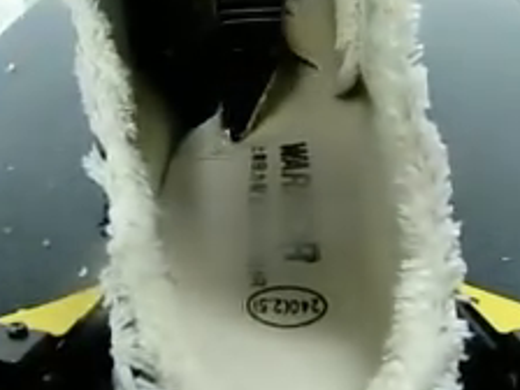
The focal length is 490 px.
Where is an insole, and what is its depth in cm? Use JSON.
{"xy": [277, 219], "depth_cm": 12.8}
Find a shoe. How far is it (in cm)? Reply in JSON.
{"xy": [268, 163], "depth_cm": 14.3}
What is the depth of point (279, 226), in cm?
12.6
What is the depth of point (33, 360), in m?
0.07
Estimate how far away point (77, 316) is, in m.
0.09
